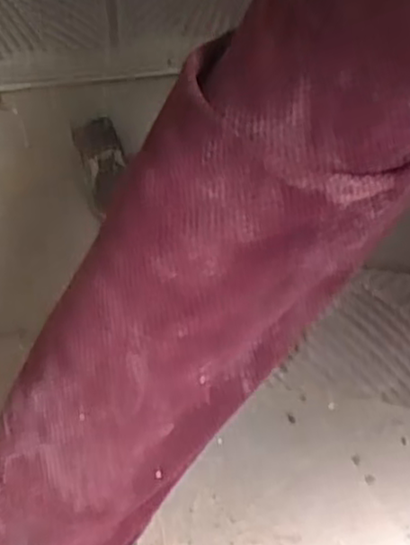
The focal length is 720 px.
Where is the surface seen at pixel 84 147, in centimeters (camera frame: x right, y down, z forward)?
(-9.0, -9.3, 52.3)

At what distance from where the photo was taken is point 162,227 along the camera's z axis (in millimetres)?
257

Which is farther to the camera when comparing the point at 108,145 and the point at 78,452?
the point at 108,145

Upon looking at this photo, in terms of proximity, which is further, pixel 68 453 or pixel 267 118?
pixel 68 453

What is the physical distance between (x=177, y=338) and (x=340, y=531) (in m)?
0.286

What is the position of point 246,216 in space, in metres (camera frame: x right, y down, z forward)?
(0.014, -0.020, 0.253)

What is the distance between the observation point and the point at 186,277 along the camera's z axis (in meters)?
0.263

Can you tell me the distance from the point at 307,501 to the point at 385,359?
10.8 centimetres

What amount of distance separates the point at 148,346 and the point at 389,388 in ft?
0.951

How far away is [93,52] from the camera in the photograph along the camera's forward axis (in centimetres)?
56.0

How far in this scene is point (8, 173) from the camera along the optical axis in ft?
1.794

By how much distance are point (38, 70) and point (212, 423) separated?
352mm

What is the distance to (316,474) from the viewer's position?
50.3 centimetres

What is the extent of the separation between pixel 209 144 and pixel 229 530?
1.084 feet

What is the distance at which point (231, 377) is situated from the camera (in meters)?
0.311

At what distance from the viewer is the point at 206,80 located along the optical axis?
0.266 metres

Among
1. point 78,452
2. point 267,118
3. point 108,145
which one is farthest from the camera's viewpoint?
point 108,145

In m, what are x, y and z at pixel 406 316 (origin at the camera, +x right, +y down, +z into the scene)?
(0.142, 0.029, 0.530)

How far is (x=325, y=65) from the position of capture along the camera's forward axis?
22.1 centimetres

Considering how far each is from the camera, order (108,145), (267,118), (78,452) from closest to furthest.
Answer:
(267,118), (78,452), (108,145)

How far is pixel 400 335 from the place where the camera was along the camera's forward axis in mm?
525

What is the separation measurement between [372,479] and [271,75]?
1.156 feet
